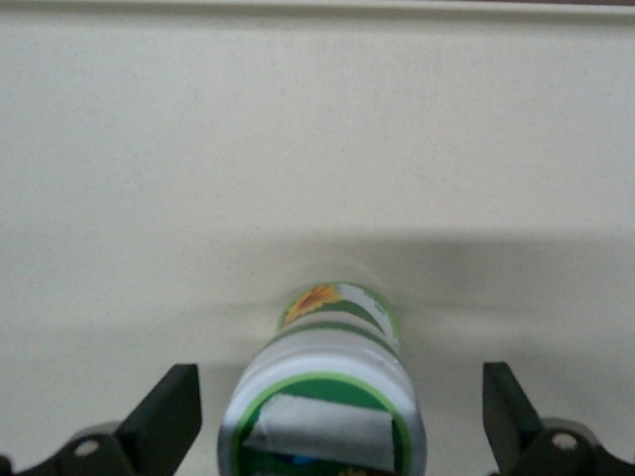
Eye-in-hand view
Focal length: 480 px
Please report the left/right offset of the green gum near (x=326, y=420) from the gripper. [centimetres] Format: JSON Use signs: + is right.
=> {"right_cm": -0.2}
